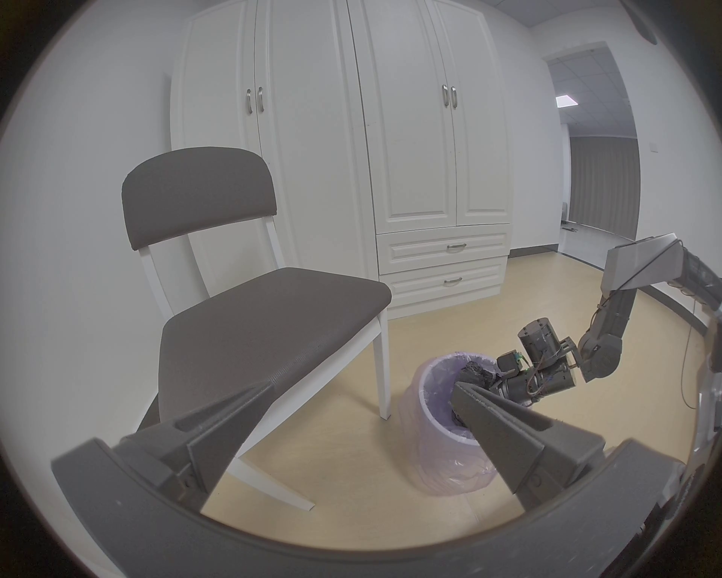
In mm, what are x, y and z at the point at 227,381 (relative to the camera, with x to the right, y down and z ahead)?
(-143, 98, 172)

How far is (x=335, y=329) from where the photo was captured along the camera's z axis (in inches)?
9.90

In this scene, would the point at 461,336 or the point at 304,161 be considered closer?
the point at 304,161

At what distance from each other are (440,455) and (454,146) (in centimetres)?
105.3

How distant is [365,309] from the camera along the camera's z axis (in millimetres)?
293

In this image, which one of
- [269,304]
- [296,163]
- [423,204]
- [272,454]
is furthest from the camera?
[423,204]

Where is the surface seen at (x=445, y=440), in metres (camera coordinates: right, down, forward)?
(0.141, 0.252, 0.260)

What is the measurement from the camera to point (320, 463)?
41.3cm

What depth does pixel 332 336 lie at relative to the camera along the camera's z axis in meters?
0.242

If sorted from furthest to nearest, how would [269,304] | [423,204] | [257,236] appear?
[423,204]
[257,236]
[269,304]

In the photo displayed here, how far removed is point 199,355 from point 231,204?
0.370 m

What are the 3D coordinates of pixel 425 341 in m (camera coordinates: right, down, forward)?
(0.286, 0.228, 0.829)

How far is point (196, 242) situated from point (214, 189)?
46.0 centimetres

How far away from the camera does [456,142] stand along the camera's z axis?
67.8 centimetres

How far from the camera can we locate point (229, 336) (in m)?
0.248

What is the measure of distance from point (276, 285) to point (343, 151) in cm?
57.2

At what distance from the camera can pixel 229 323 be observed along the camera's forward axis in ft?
0.925

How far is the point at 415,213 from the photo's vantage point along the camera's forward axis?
2.595 feet

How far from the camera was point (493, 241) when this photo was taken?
90.8cm

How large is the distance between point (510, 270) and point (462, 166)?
1118 mm

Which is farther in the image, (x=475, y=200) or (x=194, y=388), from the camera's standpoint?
(x=475, y=200)

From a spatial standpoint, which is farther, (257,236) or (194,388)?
(257,236)

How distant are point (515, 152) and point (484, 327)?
1.665 m
